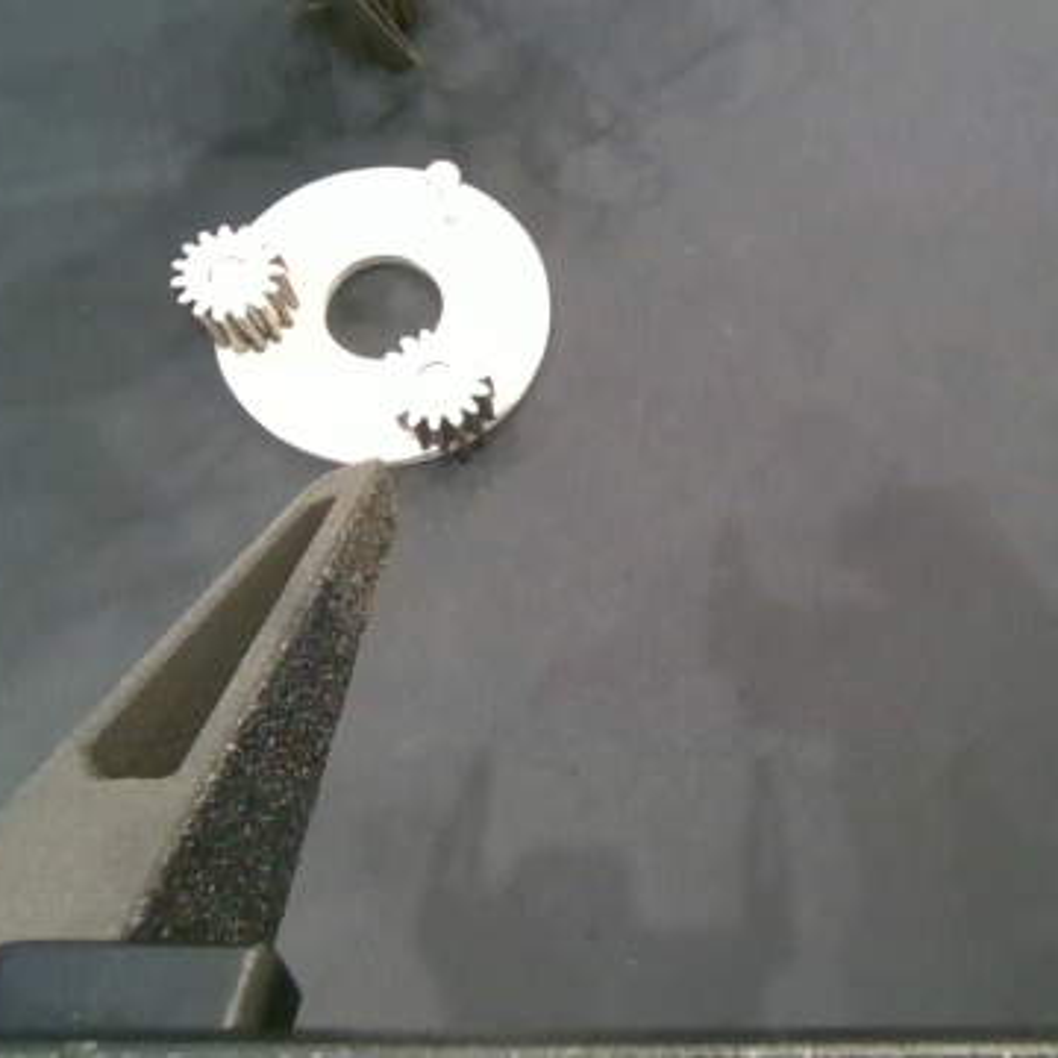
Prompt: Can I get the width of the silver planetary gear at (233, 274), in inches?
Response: About 1.9in, judging by the image.

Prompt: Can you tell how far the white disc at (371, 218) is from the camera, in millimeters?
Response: Roughly 407mm from the viewpoint.

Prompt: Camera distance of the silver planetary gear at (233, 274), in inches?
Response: Approximately 15.0in.

